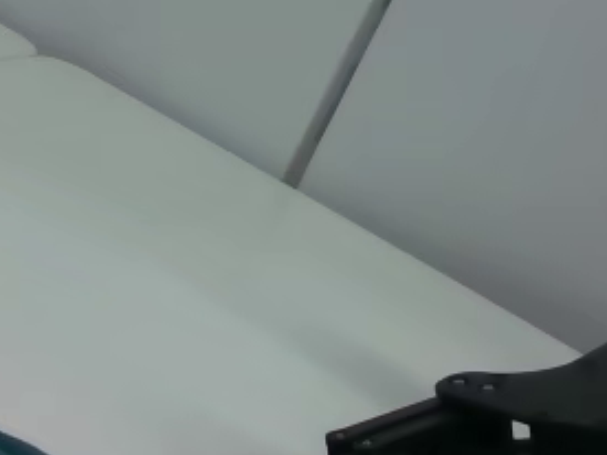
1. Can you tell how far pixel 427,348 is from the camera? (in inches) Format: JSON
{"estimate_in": 27.6}
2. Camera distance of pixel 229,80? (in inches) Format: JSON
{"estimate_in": 34.1}
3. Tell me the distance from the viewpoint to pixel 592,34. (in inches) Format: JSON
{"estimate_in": 31.4}
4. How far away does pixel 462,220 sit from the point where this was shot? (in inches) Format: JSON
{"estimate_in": 33.1}
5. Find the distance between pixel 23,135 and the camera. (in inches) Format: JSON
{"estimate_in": 27.8}
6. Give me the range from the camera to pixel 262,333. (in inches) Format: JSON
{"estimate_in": 24.2}
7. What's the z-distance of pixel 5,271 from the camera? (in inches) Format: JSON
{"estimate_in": 21.3}
